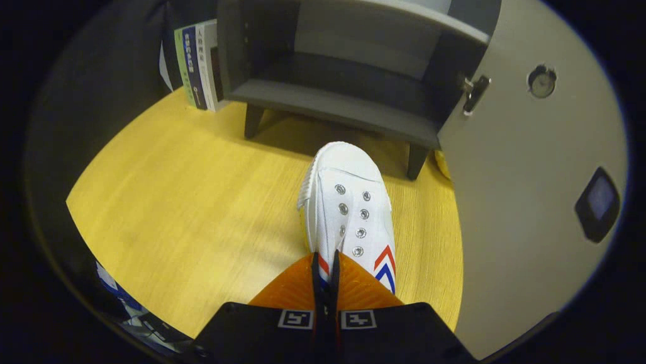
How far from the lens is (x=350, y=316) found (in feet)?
0.22

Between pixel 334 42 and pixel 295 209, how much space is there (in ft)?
1.43

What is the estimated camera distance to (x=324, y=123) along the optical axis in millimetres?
453

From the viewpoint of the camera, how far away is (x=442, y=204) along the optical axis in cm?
33.7

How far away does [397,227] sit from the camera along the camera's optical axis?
0.30 metres

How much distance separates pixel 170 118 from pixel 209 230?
0.41 meters

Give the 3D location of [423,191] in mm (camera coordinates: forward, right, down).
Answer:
(352, 187, 21)

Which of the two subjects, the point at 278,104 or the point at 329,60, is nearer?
the point at 278,104

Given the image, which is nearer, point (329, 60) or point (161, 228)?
point (161, 228)

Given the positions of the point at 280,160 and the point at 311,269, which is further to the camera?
the point at 280,160

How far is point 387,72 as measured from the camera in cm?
39.5

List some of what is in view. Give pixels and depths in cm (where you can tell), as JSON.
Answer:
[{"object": "yellow desk", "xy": [173, 191], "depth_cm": 29.2}, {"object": "cabinet door", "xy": [526, 191]}, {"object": "shoe cabinet", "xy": [356, 65]}, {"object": "white shoe", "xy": [350, 210]}]

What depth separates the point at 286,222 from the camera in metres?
0.29

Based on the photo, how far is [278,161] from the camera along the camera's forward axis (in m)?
0.36

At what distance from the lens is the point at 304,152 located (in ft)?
1.25

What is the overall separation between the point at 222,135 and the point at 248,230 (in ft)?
0.82

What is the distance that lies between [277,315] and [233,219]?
23.9 cm

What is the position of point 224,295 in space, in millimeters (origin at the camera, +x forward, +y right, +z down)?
(204, -127, 168)
